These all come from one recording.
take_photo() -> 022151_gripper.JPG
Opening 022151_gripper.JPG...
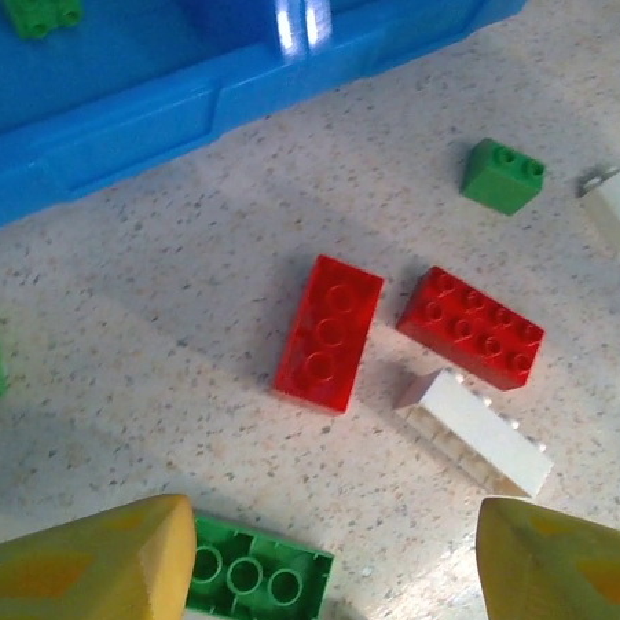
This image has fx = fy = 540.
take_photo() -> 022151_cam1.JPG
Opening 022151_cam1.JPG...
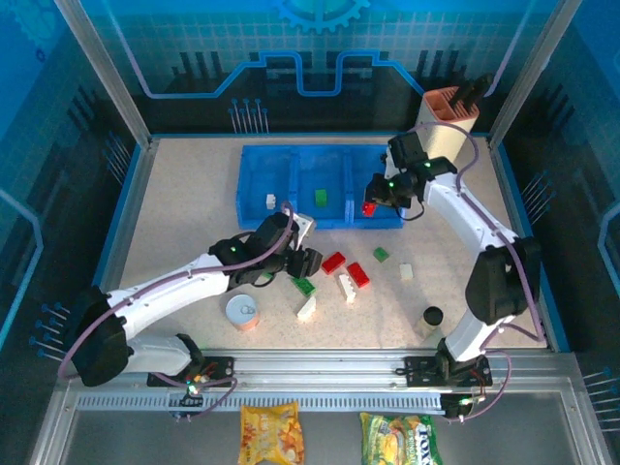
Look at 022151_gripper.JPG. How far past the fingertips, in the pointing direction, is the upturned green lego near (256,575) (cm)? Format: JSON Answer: {"value_cm": 7.0}
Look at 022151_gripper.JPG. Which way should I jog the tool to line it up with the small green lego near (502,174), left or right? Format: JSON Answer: {"value": "right"}
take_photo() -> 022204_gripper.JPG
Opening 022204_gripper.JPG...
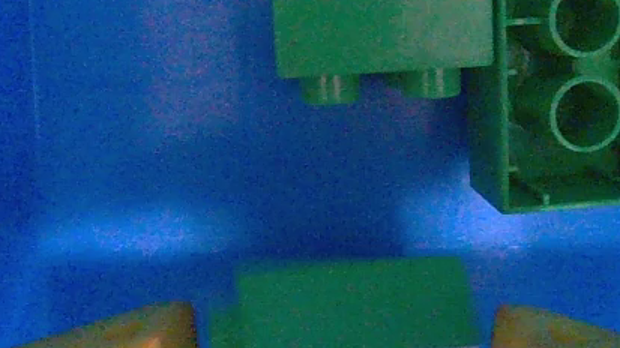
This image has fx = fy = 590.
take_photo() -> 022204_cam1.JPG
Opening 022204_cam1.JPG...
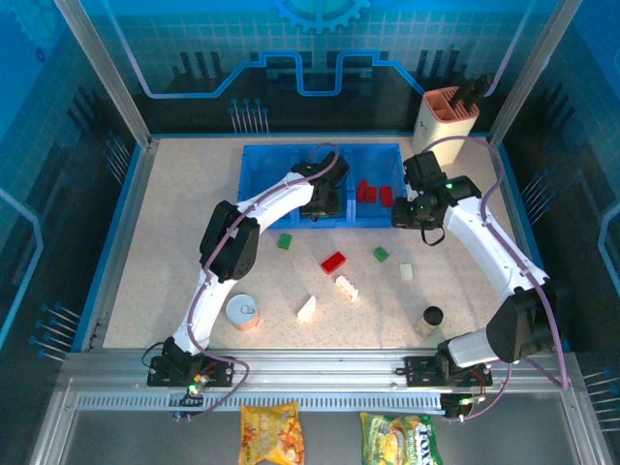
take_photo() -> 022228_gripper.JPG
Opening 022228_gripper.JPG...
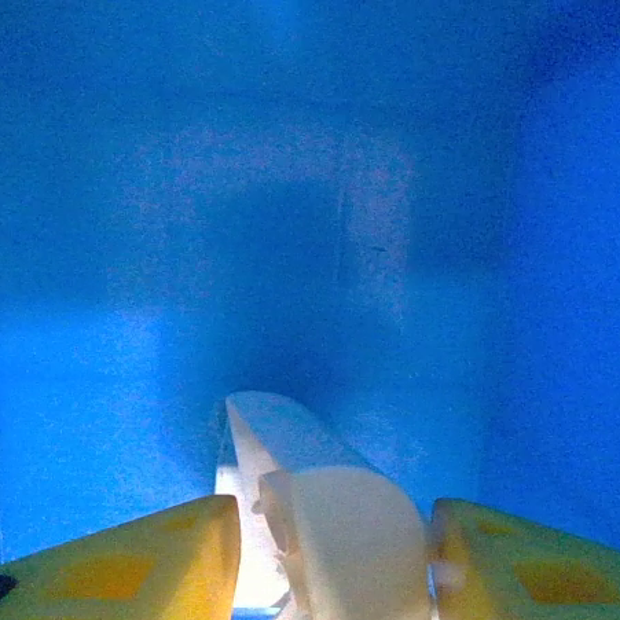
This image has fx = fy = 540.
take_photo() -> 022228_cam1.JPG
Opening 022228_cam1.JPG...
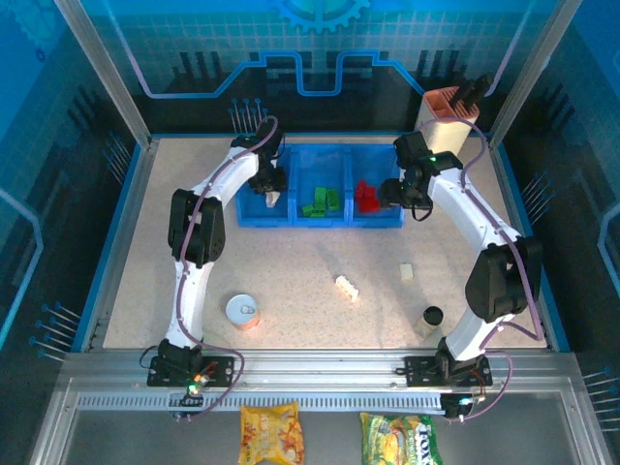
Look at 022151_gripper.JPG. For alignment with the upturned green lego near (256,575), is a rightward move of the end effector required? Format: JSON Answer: {"value": false}
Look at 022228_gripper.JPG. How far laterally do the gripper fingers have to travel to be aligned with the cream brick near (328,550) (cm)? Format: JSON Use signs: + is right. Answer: {"right_cm": -0.1}
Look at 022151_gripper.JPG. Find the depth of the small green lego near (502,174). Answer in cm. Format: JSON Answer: {"value_cm": 26.4}
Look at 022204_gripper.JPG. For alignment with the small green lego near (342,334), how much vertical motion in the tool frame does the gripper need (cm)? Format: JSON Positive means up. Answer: {"up_cm": 0.2}
